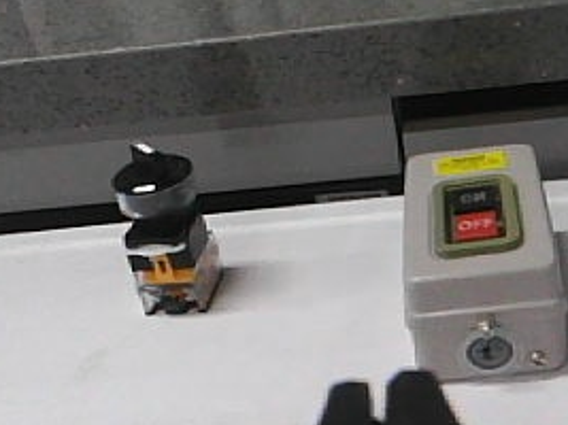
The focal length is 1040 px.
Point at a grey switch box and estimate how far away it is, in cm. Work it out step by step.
Position in the image: (488, 307)
Edge pixels: (406, 271), (556, 255)
Span in pixels = √((556 − 406)² + (271 − 255)²) = 151 px
True span ≈ 5.4 cm
Distance = focal length × true span ÷ span in pixels = 1040 × 5.4 ÷ 151 = 37.2 cm
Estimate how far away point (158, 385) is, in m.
0.422
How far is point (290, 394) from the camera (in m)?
0.406
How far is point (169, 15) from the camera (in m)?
0.542
